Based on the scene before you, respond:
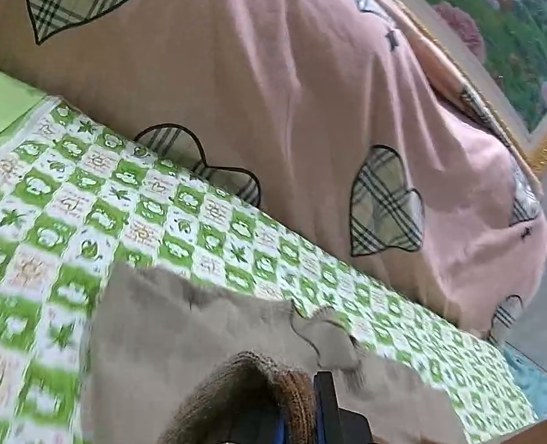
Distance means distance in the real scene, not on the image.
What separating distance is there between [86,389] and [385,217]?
1.770 ft

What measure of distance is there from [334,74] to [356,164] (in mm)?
148

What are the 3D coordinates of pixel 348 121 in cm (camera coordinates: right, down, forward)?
(10.7, -15.0, 52.3)

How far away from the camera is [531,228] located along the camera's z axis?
0.802 m

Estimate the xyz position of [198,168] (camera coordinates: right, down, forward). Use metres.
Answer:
(-0.107, -0.079, 0.523)

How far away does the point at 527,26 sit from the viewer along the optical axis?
708 mm

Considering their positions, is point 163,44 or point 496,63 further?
point 496,63

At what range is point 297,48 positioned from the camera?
0.469 meters

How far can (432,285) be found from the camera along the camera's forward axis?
0.714 meters

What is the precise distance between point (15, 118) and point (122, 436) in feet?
1.243

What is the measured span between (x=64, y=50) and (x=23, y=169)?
0.200m

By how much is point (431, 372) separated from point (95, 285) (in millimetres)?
514

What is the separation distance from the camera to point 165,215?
0.430 m

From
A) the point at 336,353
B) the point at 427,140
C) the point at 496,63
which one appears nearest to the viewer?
the point at 336,353

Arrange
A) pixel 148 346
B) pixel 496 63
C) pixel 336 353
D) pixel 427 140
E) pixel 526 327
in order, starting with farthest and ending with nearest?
pixel 526 327 > pixel 496 63 > pixel 427 140 > pixel 336 353 > pixel 148 346

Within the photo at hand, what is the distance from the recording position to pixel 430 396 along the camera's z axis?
432 millimetres

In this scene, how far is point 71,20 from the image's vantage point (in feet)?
1.269

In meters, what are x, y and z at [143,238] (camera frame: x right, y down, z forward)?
(-0.136, 0.014, 0.375)

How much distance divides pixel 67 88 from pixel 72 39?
70 millimetres

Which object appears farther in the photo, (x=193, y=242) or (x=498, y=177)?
(x=498, y=177)

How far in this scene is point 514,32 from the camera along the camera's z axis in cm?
71.5

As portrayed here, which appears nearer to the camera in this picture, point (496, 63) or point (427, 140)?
point (427, 140)

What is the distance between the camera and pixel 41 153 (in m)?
0.353
